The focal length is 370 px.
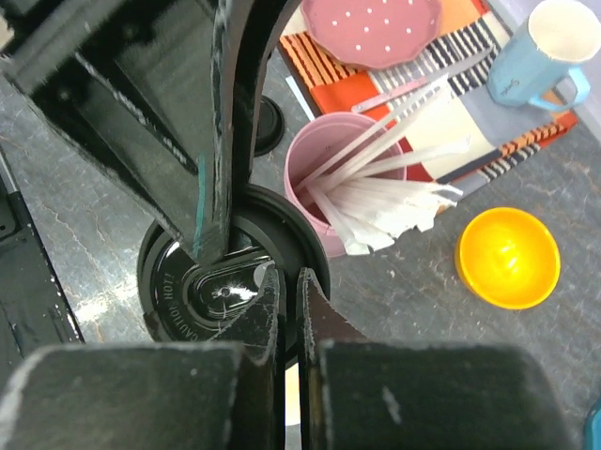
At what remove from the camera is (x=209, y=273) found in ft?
0.49

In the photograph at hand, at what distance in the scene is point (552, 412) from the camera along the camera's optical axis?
3.1 centimetres

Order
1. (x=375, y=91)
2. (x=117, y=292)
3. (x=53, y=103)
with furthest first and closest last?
(x=375, y=91) > (x=117, y=292) > (x=53, y=103)

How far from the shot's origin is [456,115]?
0.50 meters

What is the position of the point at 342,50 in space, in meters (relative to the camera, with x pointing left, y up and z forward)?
(-0.060, 0.242, 0.503)

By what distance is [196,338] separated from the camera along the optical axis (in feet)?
0.51

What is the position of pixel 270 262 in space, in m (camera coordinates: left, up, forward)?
(0.011, -0.014, 0.147)

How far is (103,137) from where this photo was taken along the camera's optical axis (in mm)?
124

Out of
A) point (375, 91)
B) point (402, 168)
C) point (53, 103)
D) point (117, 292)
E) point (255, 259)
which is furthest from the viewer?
point (375, 91)

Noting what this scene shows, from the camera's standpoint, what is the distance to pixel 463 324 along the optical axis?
43.7cm

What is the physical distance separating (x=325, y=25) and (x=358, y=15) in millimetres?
51

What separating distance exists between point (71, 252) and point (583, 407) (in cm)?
62.8

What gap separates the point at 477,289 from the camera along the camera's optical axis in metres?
0.39

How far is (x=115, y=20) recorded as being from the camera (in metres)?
0.10

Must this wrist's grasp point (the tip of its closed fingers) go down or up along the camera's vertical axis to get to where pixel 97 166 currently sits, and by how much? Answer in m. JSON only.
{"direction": "up", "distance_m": 0.040}

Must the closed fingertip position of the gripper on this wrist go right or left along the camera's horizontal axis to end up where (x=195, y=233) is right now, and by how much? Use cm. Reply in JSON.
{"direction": "left", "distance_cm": 3.6}

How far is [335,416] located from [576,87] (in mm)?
509

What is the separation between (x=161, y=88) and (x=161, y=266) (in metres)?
0.07

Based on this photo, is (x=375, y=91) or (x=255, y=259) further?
(x=375, y=91)

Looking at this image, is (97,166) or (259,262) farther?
(259,262)

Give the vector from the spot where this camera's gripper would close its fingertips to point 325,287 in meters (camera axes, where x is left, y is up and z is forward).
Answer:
(-0.013, -0.005, 0.004)

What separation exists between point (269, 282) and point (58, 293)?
0.41 metres

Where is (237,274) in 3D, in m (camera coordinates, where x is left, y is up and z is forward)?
(0.025, -0.020, 0.149)

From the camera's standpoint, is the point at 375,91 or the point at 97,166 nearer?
the point at 97,166

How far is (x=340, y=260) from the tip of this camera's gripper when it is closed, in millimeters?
305

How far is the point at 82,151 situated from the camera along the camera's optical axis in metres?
0.12

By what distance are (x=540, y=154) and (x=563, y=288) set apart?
0.18 meters
